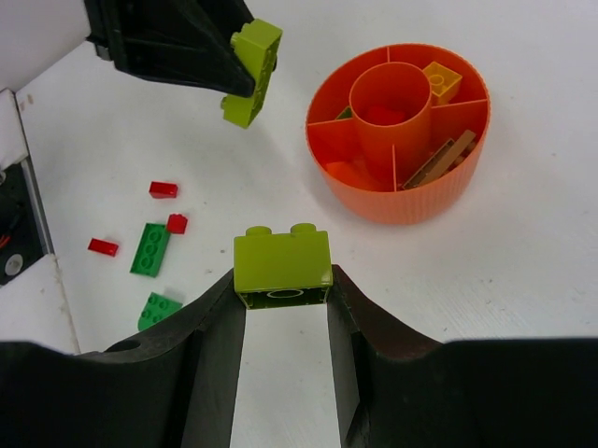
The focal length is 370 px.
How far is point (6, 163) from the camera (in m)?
0.59
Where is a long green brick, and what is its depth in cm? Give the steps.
Location: (148, 259)
Edges: (143, 274), (160, 224)
Size in the image = √((160 − 143)² + (274 − 224)²) = 53 px
Physical size ≈ 6.3 cm
Distance from the camera = focal length × physical size / size in the image = 370 × 6.3 / 53 = 44.0 cm
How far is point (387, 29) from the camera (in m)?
0.46
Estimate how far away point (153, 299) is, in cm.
39.6
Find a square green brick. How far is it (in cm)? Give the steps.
Location: (283, 270)
Edges: (234, 269), (330, 262)
Size in the image = √((330 − 234)² + (269 − 262)²) = 96 px
Physical size ≈ 3.2 cm
Distance from the camera = focal length × physical size / size in the image = 370 × 3.2 / 96 = 12.3 cm
